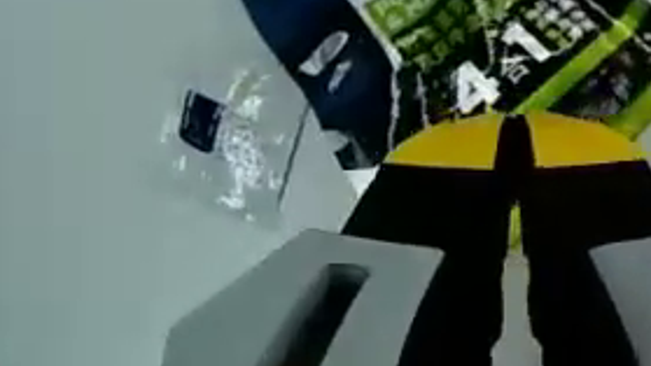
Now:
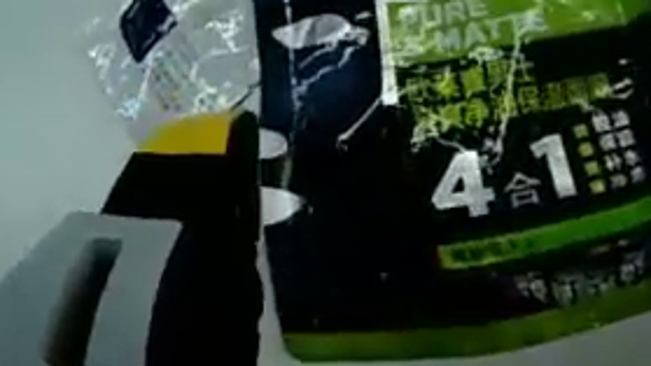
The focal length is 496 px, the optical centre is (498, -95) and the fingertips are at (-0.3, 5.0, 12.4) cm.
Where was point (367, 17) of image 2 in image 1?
[356, 22]
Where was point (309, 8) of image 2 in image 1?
[314, 40]
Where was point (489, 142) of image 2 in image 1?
[475, 50]
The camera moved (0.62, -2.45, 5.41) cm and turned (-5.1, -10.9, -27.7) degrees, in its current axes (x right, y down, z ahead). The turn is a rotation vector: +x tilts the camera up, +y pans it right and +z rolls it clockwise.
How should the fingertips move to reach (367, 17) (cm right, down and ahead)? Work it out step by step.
In image 1: (356, 22)
Lens distortion: small
With the camera's turn undone = (356, 22) rotated by (5.1, 10.9, 27.7) degrees = (426, -79)
Disparity in y = -79 - 17 = -96 px
Pixels from centre = -79 - (-95) = 16 px
Depth = (focal length × move down - pixels from centre × move ahead) / disparity = (496 × (-2.45) - 16 × 5.41) / (-96) = (-1215.2 - 86.56) / (-96) = -1301.76 / (-96) = 13.6 cm
Right of the camera ≈ -3.8 cm
Down from the camera ≈ 3.2 cm
From the fingertips = (right, down, depth) - fingertips = (-3.8, 3.2, 13.6) - (-0.3, 5.0, 12.4) = (-3.5, -1.8, 1.2) cm
Is that point where the fingertips would close? no
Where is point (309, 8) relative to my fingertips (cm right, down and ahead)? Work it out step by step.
In image 1: (314, 40)
Lens distortion: noticeable, but triangulation still works here
With the camera's turn undone = (314, 40) rotated by (5.1, 10.9, 27.7) degrees = (386, -83)
Disparity in y = -83 - 8 = -91 px
Pixels from centre = -83 - (-95) = 12 px
Depth = (focal length × move down - pixels from centre × move ahead) / disparity = (496 × (-2.45) - 12 × 5.41) / (-91) = (-1215.2 - 64.92) / (-91) = -1280.12 / (-91) = 14.1 cm
Right of the camera ≈ -5.8 cm
Down from the camera ≈ 3.1 cm
From the fingertips = (right, down, depth) - fingertips = (-5.8, 3.1, 14.1) - (-0.3, 5.0, 12.4) = (-5.5, -1.9, 1.7) cm
Is that point where the fingertips would close? no
